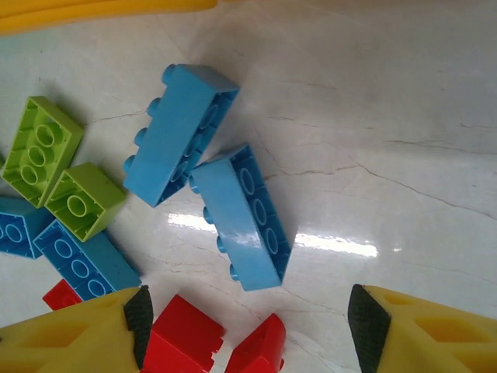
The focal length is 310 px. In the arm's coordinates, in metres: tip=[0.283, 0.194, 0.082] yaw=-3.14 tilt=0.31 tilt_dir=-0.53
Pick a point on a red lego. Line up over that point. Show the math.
Red lego: pixel (185, 336)
Going straight down, the gripper lands at: (286, 214)
Gap right in the image: about -0.055 m
Gap up in the image: about -0.078 m
Image right, in the arm's axes = (cos(yaw), sin(yaw)) = (cos(-3.14), sin(-3.14)) = (-1.000, -0.002)
Image up, in the arm's axes = (-sin(yaw), cos(yaw)) = (0.002, -1.000)
Move = gap right * image right + gap up * image up = -0.055 * (-1.000, -0.002) + (-0.078) * (0.002, -1.000) = (0.055, 0.078) m
Goal = tip + move = (0.283, 0.194) + (0.055, 0.078) = (0.338, 0.272) m
Length of the move = sqrt(0.055^2 + 0.078^2) = 0.095 m
Lined up to begin with (within 0.02 m)? 0.095 >= 0.02, so no
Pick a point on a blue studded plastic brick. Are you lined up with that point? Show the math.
Blue studded plastic brick: pixel (194, 105)
Going straight down, the gripper lands at: (286, 214)
Gap right in the image: about -0.033 m
Gap up in the image: about 0.056 m
Image right, in the arm's axes = (cos(yaw), sin(yaw)) = (cos(-3.14), sin(-3.14)) = (-1.000, -0.002)
Image up, in the arm's axes = (-sin(yaw), cos(yaw)) = (0.002, -1.000)
Move = gap right * image right + gap up * image up = -0.033 * (-1.000, -0.002) + 0.056 * (0.002, -1.000) = (0.033, -0.056) m
Goal = tip + move = (0.283, 0.194) + (0.033, -0.056) = (0.316, 0.138) m
Length of the move = sqrt(0.033^2 + (-0.056)^2) = 0.065 m
Lined up (within 0.02 m)? 0.065 >= 0.02, so no
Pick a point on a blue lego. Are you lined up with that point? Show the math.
Blue lego: pixel (92, 266)
Going straight down, the gripper lands at: (286, 214)
Gap right in the image: about -0.116 m
Gap up in the image: about -0.040 m
Image right, in the arm's axes = (cos(yaw), sin(yaw)) = (cos(-3.14), sin(-3.14)) = (-1.000, -0.002)
Image up, in the arm's axes = (-sin(yaw), cos(yaw)) = (0.002, -1.000)
Move = gap right * image right + gap up * image up = -0.116 * (-1.000, -0.002) + (-0.040) * (0.002, -1.000) = (0.116, 0.040) m
Goal = tip + move = (0.283, 0.194) + (0.116, 0.040) = (0.399, 0.234) m
Length of the move = sqrt(0.116^2 + 0.040^2) = 0.123 m
Lined up (within 0.02 m)? 0.123 >= 0.02, so no
